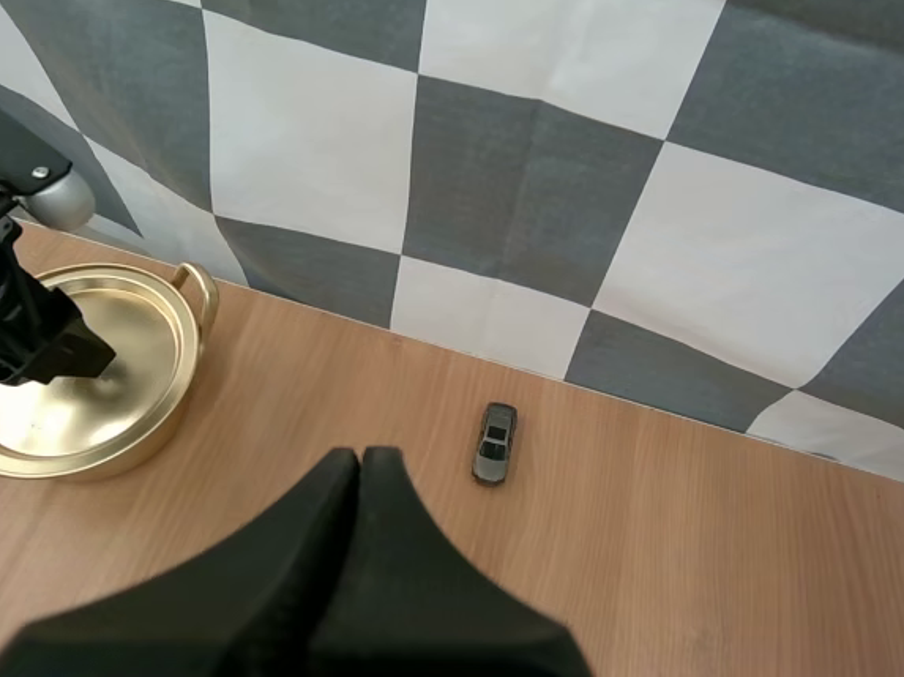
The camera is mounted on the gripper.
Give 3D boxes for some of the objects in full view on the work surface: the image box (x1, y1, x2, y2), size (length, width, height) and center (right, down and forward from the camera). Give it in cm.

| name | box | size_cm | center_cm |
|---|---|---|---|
| gray toy car | [472, 402, 517, 484] | [6.0, 2.6, 2.3] | [3.2, 8.3, 47.9] |

